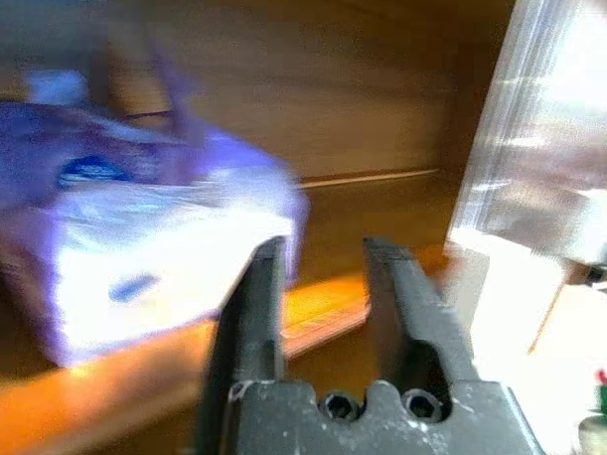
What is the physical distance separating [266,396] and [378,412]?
0.02 m

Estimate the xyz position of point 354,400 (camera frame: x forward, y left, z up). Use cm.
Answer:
(6.1, -0.8, -2.7)

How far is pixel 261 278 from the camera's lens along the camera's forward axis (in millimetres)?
87

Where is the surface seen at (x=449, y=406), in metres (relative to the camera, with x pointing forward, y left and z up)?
(0.059, -0.022, -0.027)

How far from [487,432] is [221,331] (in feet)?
0.16

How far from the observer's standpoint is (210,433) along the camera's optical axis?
62mm

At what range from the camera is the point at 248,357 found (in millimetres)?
68

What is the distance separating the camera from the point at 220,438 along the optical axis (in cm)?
6.0

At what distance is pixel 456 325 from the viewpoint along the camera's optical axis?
76 millimetres

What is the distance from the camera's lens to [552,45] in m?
0.17

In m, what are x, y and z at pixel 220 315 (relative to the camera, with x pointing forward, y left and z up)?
(0.081, 0.017, -0.018)

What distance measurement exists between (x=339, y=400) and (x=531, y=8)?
7.11 inches

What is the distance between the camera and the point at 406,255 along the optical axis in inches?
3.75

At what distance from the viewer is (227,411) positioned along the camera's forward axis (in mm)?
59

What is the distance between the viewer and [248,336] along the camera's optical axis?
7.2 centimetres
